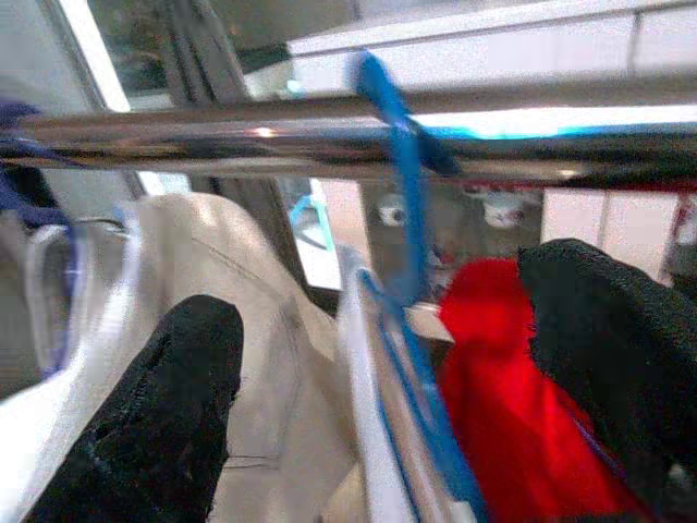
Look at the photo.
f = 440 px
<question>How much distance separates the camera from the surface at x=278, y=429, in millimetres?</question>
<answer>308 millimetres or so.</answer>
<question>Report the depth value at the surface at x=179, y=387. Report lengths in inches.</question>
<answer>Roughly 2.8 inches from the viewpoint.</answer>
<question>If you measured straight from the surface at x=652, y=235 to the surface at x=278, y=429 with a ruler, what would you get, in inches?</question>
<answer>roughly 17.3 inches</answer>
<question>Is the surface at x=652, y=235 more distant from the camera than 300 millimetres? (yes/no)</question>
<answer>Yes.</answer>
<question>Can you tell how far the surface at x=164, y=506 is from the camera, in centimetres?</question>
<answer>It's 6.1 centimetres away.</answer>
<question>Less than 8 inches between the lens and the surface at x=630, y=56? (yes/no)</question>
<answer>No.</answer>
